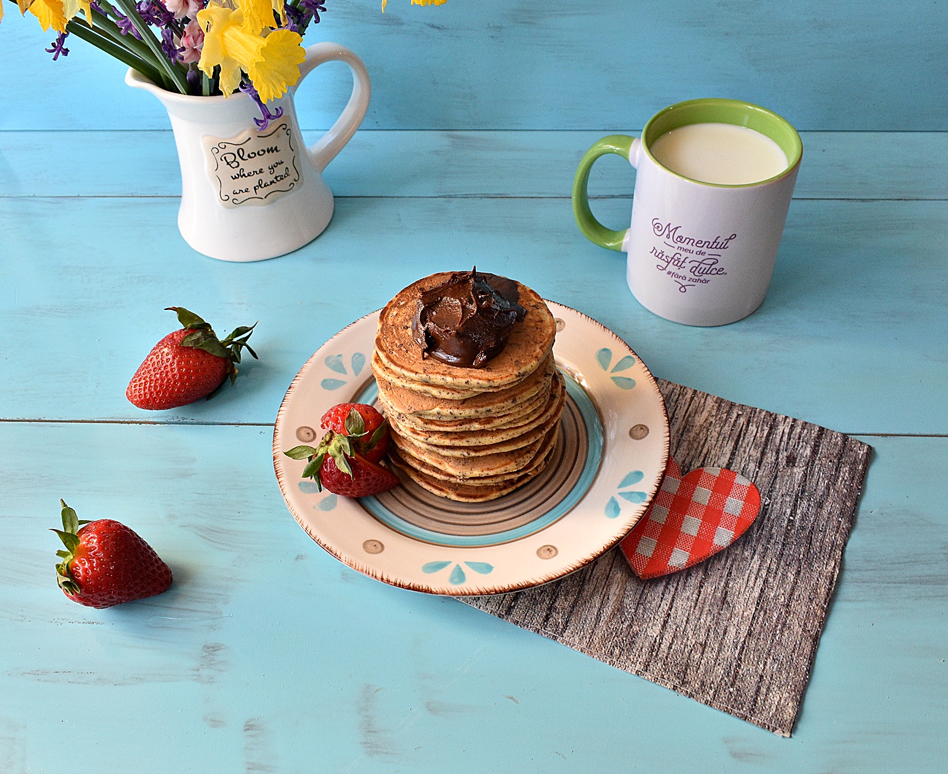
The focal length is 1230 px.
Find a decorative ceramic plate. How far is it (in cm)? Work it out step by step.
Location: (515, 521)
Endpoints: (284, 498), (666, 453)
Size in pixels = √((666 - 284)² + (498 - 453)²) = 385 px
True size ≈ 18.5 cm
Depth = focal length · true size / size in pixels = 1230 · 18.5 / 385 = 59.1 cm
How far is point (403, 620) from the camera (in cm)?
57.6
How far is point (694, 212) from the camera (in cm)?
63.5
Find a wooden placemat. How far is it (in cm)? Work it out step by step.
Location: (737, 588)
Endpoints: (627, 671), (848, 437)
Size in pixels = √((848 - 627)² + (671 - 437)²) = 322 px
True size ≈ 15.0 cm
Depth = focal length · true size / size in pixels = 1230 · 15.0 / 322 = 57.3 cm
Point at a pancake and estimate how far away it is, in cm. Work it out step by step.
Location: (461, 377)
Endpoints: (375, 341), (552, 345)
Size in pixels = √((552 - 375)² + (345 - 341)²) = 177 px
True size ≈ 8.1 cm
Depth = focal length · true size / size in pixels = 1230 · 8.1 / 177 = 56.3 cm
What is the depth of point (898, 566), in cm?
58.4
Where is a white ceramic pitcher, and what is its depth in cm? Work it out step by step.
Location: (256, 166)
Endpoints: (184, 238), (360, 60)
Size in pixels = √((360 - 184)² + (238 - 60)²) = 250 px
True size ≈ 14.6 cm
Depth = focal length · true size / size in pixels = 1230 · 14.6 / 250 = 71.8 cm
